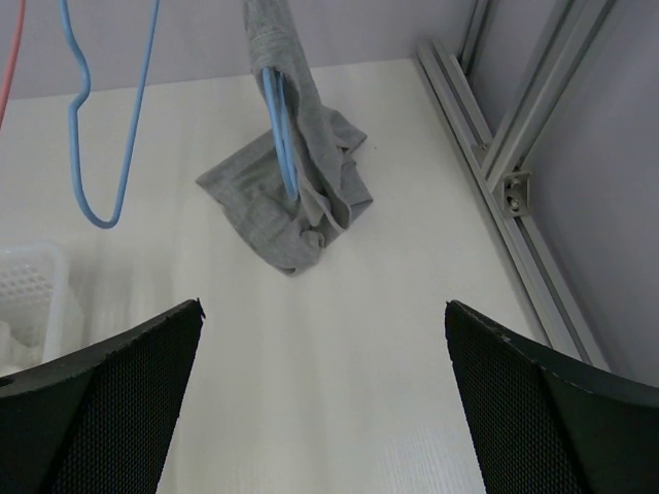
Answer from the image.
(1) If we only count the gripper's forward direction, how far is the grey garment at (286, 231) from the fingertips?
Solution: Around 0.261 meters
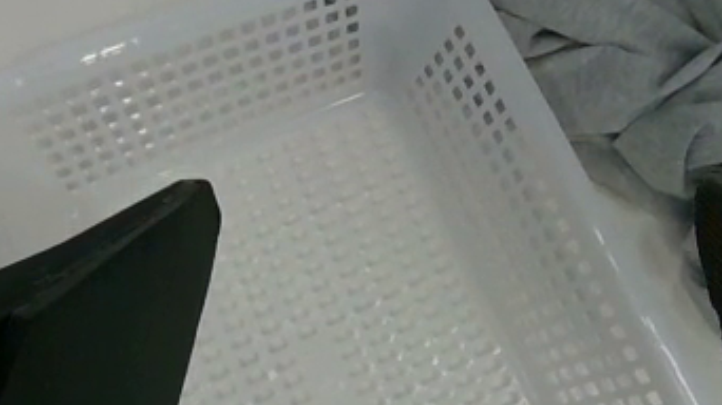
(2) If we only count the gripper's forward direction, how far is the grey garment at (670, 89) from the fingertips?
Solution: Around 0.209 meters
